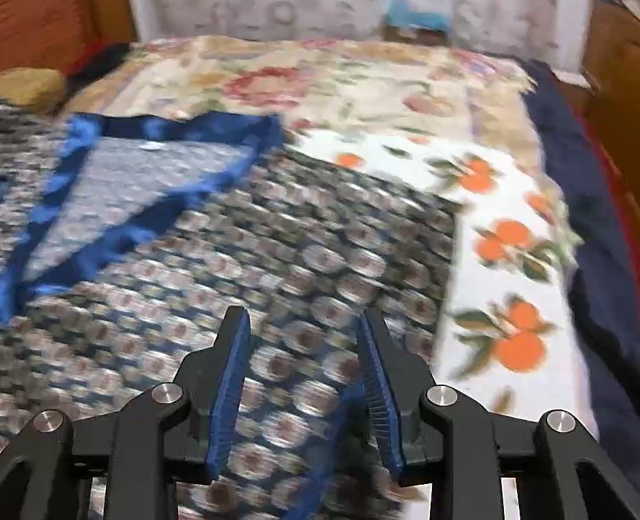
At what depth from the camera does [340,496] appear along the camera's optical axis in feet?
0.463

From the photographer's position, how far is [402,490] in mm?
143

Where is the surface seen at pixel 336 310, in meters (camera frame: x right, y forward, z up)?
(0.008, 0.201, -0.025)

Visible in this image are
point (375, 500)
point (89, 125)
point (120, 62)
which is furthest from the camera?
point (120, 62)

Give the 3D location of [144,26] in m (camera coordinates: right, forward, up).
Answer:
(-1.036, 1.920, 1.357)

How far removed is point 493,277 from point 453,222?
0.045m

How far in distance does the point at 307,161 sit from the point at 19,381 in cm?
24.0

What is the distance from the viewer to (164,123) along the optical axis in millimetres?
343

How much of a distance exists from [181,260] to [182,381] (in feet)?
0.502

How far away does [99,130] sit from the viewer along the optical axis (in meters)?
0.345

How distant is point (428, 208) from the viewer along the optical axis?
0.814 ft

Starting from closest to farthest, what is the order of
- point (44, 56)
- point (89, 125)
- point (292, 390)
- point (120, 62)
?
point (292, 390)
point (89, 125)
point (44, 56)
point (120, 62)

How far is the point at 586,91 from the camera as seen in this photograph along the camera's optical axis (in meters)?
1.546

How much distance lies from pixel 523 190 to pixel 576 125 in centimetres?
83.2

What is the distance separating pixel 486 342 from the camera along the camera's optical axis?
0.611 feet

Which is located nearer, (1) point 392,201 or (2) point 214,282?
(2) point 214,282

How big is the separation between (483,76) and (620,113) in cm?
80.9

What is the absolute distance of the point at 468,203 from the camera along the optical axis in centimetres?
25.5

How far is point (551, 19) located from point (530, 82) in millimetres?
893

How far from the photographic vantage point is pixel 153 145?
322 millimetres

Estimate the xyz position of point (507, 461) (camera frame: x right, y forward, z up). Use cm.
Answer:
(3.8, 6.8, -4.1)

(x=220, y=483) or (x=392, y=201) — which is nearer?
(x=220, y=483)

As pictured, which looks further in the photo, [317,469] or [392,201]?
[392,201]
